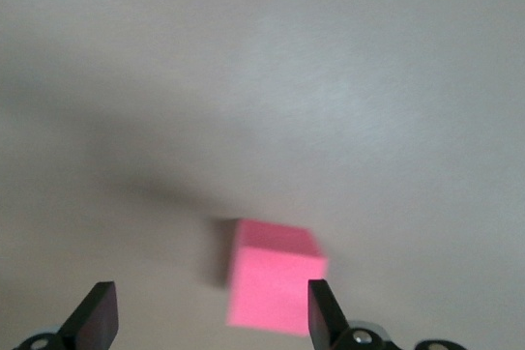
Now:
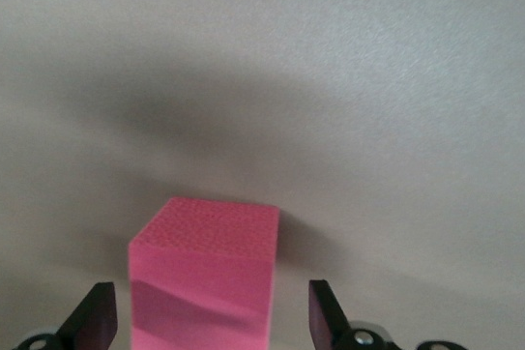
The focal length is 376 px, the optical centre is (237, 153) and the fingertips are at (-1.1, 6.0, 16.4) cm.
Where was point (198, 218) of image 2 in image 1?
[258, 231]
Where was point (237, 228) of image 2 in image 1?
[286, 240]
